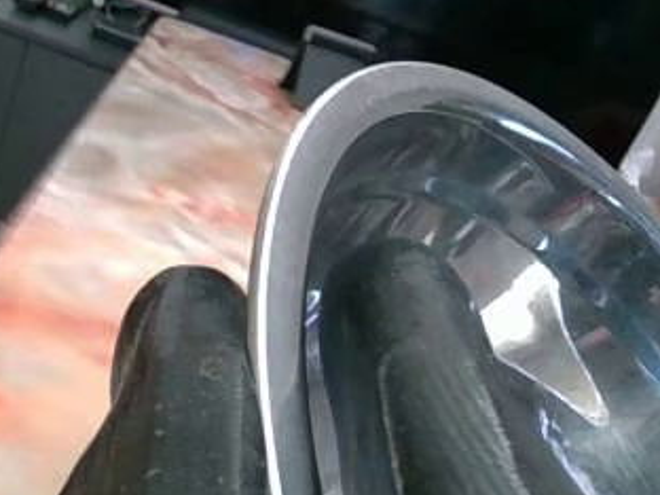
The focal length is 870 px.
Query: Is pixel x=309, y=149 in front of pixel x=151, y=117, as seen from the camera?
Result: Yep.
Query: What's the z-distance of pixel x=415, y=265 from the camera (centimetres)?
Result: 9.1
Query: Check whether the distance from the camera to pixel x=536, y=123 exceeds 9 cm.
Result: Yep.
Query: please estimate depth for pixel x=411, y=153
(Unit: centimetres)
Result: 14.5
Query: camera to pixel x=584, y=257 distance pls
(Unit: centimetres)
Result: 18.1
Query: How much distance separates the camera from pixel x=601, y=337 (centimetres)?
Result: 18.5
Query: What's the as-the-crow-flies distance from pixel x=309, y=149 to pixel x=151, y=117 (centimetres)?
Result: 55.6
